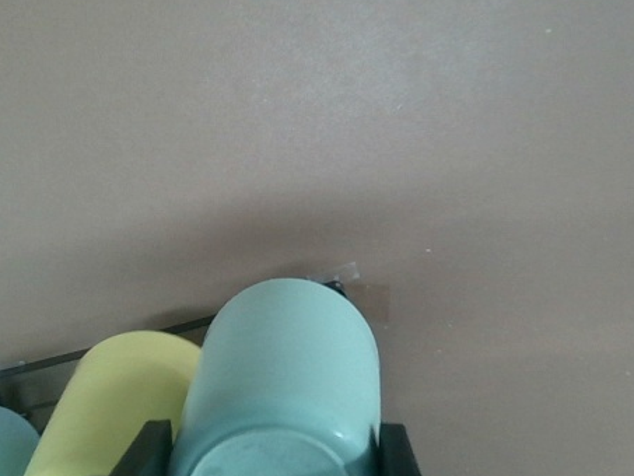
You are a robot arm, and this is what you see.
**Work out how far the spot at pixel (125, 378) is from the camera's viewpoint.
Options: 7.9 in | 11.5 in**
7.9 in

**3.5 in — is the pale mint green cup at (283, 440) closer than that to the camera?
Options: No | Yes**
No

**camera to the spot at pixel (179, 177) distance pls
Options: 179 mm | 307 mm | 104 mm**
307 mm

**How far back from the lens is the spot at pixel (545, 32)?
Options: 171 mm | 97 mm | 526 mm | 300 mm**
300 mm

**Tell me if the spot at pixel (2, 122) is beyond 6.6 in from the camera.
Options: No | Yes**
Yes

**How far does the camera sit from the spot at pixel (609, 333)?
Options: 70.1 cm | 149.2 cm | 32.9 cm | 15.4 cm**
32.9 cm

